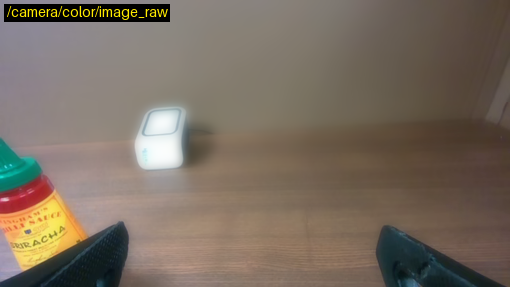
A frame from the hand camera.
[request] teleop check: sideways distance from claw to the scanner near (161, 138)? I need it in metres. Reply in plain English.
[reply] The lateral shift required before the jaws line up with the scanner near (161, 138) is 0.176m to the left.
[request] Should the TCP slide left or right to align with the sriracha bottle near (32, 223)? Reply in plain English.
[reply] To reach the sriracha bottle near (32, 223), the hand has to go left.
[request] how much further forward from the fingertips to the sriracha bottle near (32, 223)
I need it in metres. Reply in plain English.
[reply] Ignoring sideways offset, the sriracha bottle near (32, 223) is ahead of the fingertips along the approach axis by 0.104m.
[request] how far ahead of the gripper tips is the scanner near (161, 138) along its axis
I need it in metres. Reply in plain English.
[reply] Looking down the gripper's axis, the fingertips are behind the scanner near (161, 138) by 0.377m.
